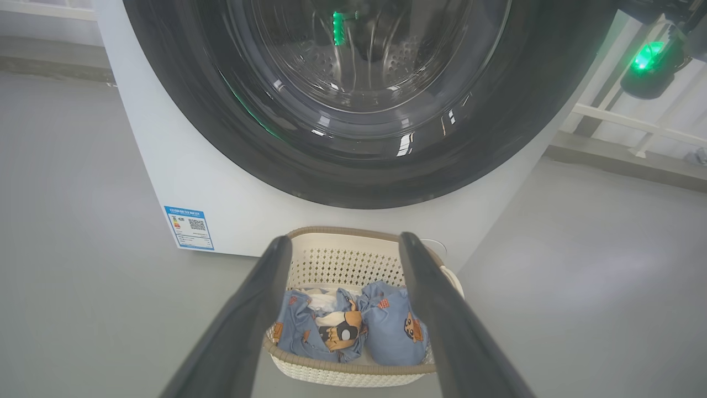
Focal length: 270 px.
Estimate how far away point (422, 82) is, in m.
0.369
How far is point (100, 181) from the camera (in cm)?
67.3
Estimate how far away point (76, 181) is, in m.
0.661
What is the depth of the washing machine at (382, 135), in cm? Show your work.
Real span ≈ 59.7 cm
Opposite edges: (134, 135), (553, 135)
Span in pixels = 553 − 134 = 419 px
Depth = focal length × real span ÷ span in pixels = 270 × 59.7 ÷ 419 = 38.5 cm
